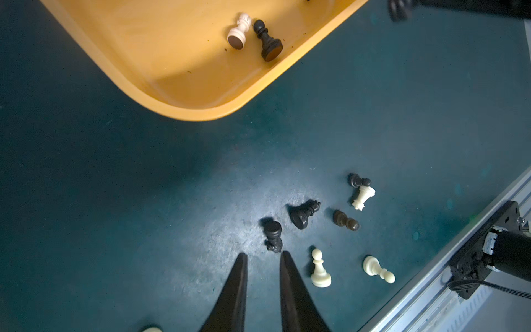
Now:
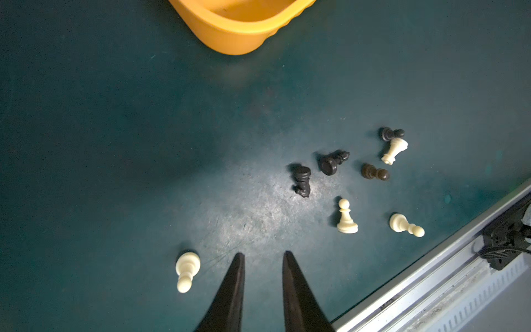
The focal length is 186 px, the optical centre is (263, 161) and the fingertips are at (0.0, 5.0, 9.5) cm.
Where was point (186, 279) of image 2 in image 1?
out of view
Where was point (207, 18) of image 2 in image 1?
[152, 106]
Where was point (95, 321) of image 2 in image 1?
out of view
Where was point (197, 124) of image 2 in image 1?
[159, 188]
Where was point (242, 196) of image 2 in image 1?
[210, 259]
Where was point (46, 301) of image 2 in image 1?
out of view
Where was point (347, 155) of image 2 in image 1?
[317, 205]
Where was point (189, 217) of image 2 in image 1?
[151, 289]
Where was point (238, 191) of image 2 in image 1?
[206, 254]
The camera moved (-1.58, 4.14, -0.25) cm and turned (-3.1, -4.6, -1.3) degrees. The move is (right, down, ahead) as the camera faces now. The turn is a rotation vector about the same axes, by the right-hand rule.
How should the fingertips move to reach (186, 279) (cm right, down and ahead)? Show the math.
In image 1: out of view, so can't triangulate
Depth by eye ≈ 15.4 cm
Right of the camera ≈ -6.3 cm
Down from the camera ≈ 9.2 cm
From the fingertips = (right, down, depth) − fingertips = (-6.3, 9.2, 15.4) − (0.0, 5.0, 9.5) = (-6.3, 4.2, 5.9) cm
Is that point where the fingertips would close? no
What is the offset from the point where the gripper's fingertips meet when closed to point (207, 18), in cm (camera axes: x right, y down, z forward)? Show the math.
In image 1: (152, 106)
Lens distortion: small
Without the rotation = (152, 106) rotated by (3.1, 4.6, 1.3) degrees = (171, 95)
Parallax in y = 95 − 18 = 77 px
Pixels from centre = 95 − 161 = -66 px
Depth = (focal length × move down − pixels from centre × move ahead) ÷ parallax = (186 × 4.14 − (-66) × (-0.25)) ÷ 77 = (770.04 − 16.5) ÷ 77 = 753.54 ÷ 77 = 9.8 cm
Right of the camera ≈ -2.9 cm
Down from the camera ≈ -7.1 cm
From the fingertips = (right, down, depth) − fingertips = (-2.9, -7.1, 9.8) − (0.0, 5.0, 9.5) = (-2.9, -12.1, 0.3) cm
Is that point where the fingertips would close? no
